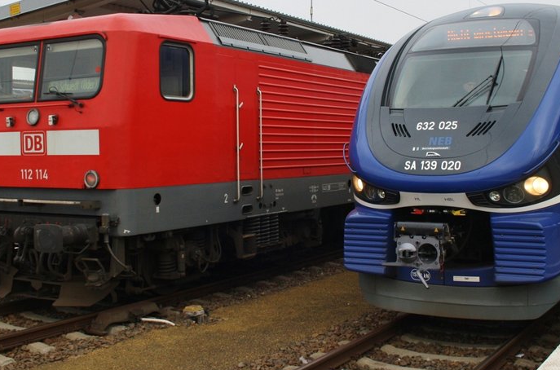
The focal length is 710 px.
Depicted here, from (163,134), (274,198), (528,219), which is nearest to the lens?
(528,219)

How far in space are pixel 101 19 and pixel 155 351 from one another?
3.39 m

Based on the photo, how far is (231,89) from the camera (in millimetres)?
8559

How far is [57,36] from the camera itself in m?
7.59

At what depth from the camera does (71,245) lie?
24.2 feet

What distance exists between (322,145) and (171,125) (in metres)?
3.61

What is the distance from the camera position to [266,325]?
7.43m

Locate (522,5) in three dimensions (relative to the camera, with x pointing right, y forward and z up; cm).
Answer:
(242, 700, 179)

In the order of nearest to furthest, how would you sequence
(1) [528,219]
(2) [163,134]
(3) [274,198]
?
(1) [528,219] → (2) [163,134] → (3) [274,198]

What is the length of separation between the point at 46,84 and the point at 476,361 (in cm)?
519

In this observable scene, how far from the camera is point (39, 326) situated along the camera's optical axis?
286 inches

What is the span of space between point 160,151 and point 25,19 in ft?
33.4

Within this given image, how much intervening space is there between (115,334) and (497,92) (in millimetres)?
4386

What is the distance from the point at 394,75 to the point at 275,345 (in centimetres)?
283

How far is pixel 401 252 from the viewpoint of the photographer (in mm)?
6029

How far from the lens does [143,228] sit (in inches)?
288

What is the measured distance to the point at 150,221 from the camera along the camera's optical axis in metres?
7.40

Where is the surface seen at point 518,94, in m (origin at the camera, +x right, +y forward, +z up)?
(2.06, 6.11, 0.78)

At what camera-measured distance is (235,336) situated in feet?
23.0

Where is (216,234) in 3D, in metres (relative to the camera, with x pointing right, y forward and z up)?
(-0.78, 8.70, -0.60)

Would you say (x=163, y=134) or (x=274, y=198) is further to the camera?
(x=274, y=198)

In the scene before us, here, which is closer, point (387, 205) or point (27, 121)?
point (387, 205)

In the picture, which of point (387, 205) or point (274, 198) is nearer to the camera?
point (387, 205)
